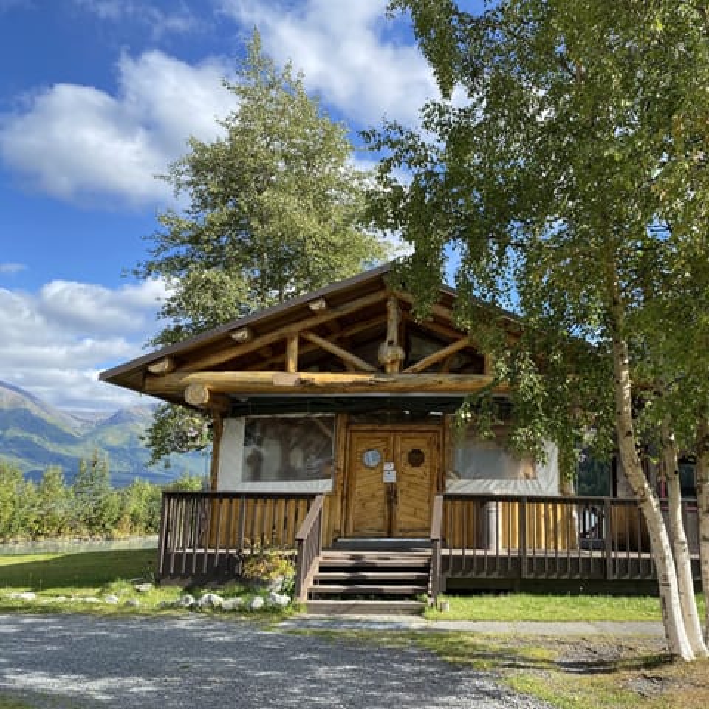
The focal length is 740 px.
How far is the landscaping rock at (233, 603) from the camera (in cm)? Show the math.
Edge pixels: (221, 604), (243, 603)
Real size ≈ 27.6 cm
Size in pixels = √((243 − 221)² + (604 − 603)²) = 22 px
Depth = focal length × real size ÷ size in pixels = 740 × 27.6 ÷ 22 = 928.4 cm
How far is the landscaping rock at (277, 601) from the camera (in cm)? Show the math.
Edge pixels: (267, 600), (290, 600)
Real size ≈ 28.9 cm
Size in pixels = 290 − 267 = 23 px
Depth = focal length × real size ÷ size in pixels = 740 × 28.9 ÷ 23 = 929.8 cm
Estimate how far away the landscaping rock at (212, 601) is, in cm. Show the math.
Edge pixels: (197, 600), (223, 601)
Real size ≈ 33.0 cm
Size in pixels = √((223 − 197)² + (601 − 600)²) = 26 px
Depth = focal length × real size ÷ size in pixels = 740 × 33.0 ÷ 26 = 939.2 cm
